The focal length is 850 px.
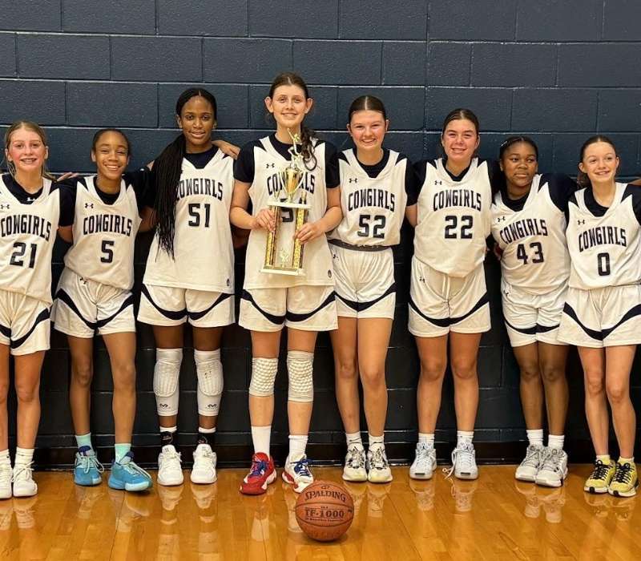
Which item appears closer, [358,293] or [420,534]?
[420,534]

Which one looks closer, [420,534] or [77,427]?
[420,534]

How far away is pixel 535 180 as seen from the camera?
3.78 metres

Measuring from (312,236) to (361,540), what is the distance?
1.20 m

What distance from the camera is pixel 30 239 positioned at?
3400mm

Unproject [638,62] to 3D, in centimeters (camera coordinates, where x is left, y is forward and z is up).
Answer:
(-148, 395, 101)

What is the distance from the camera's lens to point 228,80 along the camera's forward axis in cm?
380

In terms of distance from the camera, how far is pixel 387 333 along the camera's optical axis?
12.0 ft

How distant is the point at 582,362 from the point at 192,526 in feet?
5.94

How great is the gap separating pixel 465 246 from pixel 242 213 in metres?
0.98

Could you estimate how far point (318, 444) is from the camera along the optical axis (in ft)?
13.0

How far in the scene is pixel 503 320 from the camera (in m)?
4.00

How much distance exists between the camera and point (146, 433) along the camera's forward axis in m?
3.92

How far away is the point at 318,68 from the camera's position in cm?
383

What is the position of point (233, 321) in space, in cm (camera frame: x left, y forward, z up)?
(38, 368, -18)

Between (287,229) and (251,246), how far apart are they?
19cm

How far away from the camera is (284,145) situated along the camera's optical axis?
3574mm

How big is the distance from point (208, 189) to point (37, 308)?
86 centimetres

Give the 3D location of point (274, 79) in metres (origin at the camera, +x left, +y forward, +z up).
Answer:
(0.20, 3.72, 0.88)

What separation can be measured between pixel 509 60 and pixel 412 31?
474mm
